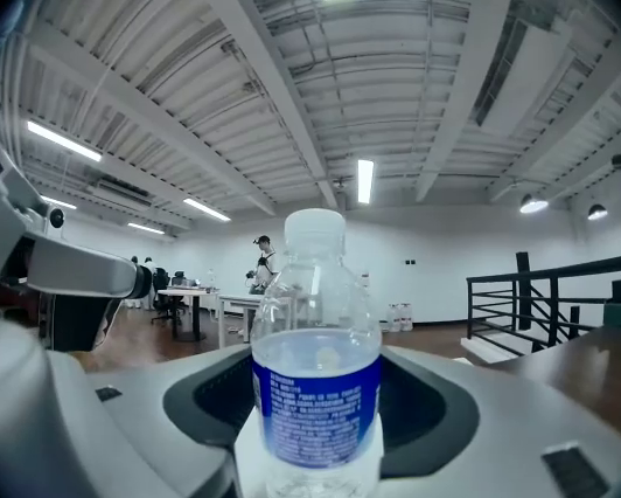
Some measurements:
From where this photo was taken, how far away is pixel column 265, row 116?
about 1.81 meters

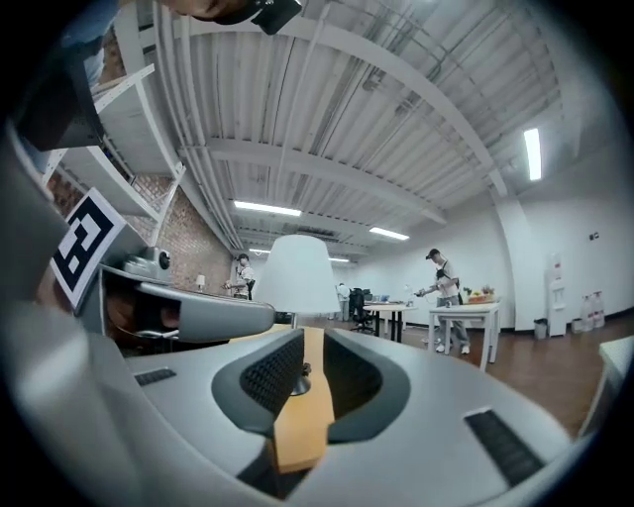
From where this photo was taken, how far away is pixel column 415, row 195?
about 2.52 meters

